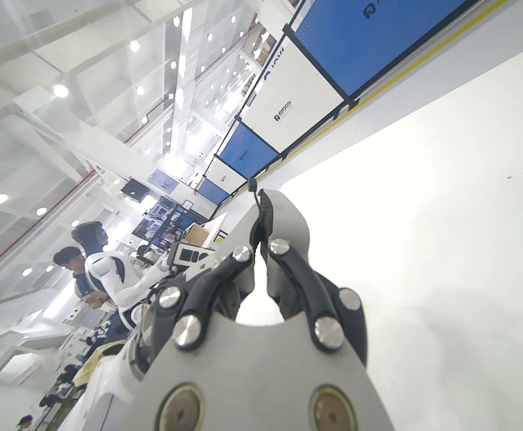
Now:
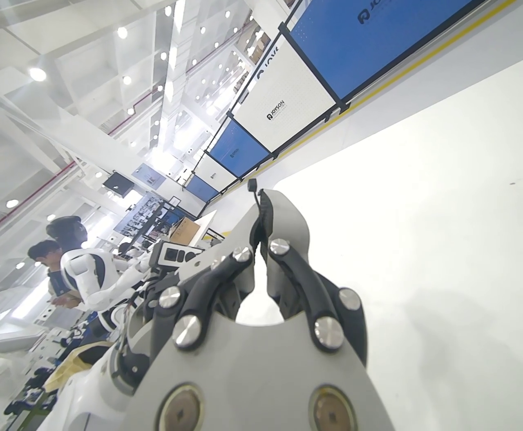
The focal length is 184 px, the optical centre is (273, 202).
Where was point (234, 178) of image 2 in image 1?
[244, 180]
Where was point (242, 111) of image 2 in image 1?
[250, 114]
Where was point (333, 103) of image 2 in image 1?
[341, 100]
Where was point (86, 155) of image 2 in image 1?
[104, 163]
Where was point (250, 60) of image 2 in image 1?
[256, 62]
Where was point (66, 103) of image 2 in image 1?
[86, 116]
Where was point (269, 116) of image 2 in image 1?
[276, 118]
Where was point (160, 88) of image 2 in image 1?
[171, 96]
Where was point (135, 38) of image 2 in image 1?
[146, 50]
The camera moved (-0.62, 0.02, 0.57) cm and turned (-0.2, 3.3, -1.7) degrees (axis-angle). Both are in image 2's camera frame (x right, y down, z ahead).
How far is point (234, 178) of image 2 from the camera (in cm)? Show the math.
Match in image 1: (244, 180)
Lens distortion: small
Without the rotation = (244, 180) rotated by (0.2, -3.3, 1.7) degrees = (234, 178)
Parallax in x = 234 - 234 = 0 px, too small to triangulate
Estimated depth ≈ 419.0 cm
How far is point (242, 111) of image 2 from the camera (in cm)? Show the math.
Match in image 1: (250, 114)
Lens distortion: small
Without the rotation = (250, 114) rotated by (0.2, -3.3, 1.7) degrees = (242, 112)
Parallax in y = 112 - 111 = 1 px, too small to triangulate
Estimated depth ≈ 285.9 cm
